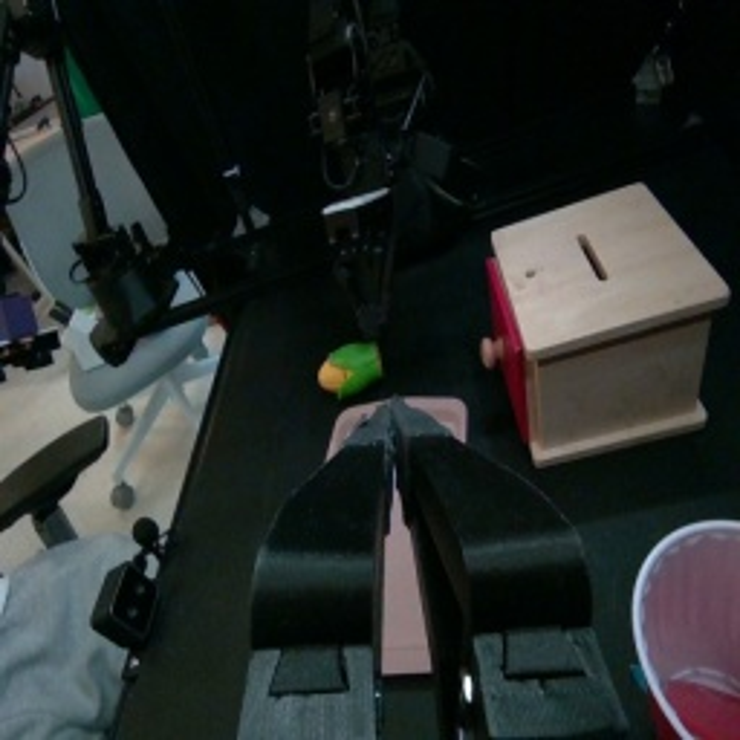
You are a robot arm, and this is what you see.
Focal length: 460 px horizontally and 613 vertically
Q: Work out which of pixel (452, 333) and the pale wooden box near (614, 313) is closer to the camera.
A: Looks like the pale wooden box near (614, 313).
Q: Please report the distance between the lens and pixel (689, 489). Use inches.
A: That's 14.3 in.
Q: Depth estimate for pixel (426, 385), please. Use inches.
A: Maybe 20.8 in.
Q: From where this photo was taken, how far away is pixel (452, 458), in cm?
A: 10.3 cm or so.
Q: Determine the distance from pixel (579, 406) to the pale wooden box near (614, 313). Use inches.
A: 2.6 in or so.
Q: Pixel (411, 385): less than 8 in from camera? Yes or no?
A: No
